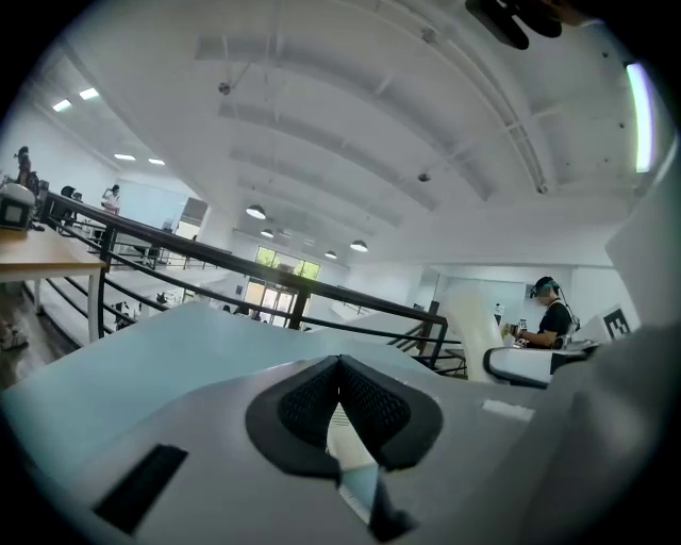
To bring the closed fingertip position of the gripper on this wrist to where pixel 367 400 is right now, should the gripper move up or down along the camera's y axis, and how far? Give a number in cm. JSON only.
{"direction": "down", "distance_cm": 2.1}

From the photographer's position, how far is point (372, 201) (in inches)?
176.69

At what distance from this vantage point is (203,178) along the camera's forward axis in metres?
3.646

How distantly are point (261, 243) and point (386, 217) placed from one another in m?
5.035

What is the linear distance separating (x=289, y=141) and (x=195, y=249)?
3697mm

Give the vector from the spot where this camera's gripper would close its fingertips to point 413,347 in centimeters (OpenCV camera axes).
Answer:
(164.8, 164.8, 315.3)

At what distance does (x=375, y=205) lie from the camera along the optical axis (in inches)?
182.88

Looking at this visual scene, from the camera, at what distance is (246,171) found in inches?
158.27

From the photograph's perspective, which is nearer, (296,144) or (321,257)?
(296,144)

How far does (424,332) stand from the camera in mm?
3276

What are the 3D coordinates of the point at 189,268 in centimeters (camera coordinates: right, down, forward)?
(-463.8, -11.7, 389.5)

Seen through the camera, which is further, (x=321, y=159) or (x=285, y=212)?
(x=285, y=212)

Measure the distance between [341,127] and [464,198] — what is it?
3.159 meters

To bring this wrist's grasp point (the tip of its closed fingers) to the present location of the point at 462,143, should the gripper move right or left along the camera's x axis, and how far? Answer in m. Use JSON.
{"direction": "right", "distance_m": 2.037}

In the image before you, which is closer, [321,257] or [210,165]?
[210,165]

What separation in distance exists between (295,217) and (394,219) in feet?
12.018

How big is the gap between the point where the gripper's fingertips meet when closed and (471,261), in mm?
4195

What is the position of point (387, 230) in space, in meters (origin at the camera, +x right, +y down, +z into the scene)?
(1.743, -1.544, 5.644)

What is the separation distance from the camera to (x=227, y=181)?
4241mm

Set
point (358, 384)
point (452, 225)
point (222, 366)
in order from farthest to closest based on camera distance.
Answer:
point (452, 225) > point (222, 366) > point (358, 384)

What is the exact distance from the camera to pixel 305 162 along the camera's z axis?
141.71 inches

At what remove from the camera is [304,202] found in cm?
527.3

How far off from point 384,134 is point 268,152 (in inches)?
114.49

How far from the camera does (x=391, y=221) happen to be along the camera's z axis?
201.98 inches

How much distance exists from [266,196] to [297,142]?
2.607m

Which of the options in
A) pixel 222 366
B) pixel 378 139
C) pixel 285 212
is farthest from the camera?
pixel 285 212

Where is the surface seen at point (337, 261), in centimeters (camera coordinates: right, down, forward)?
(-10.5, -50.1, 711.8)
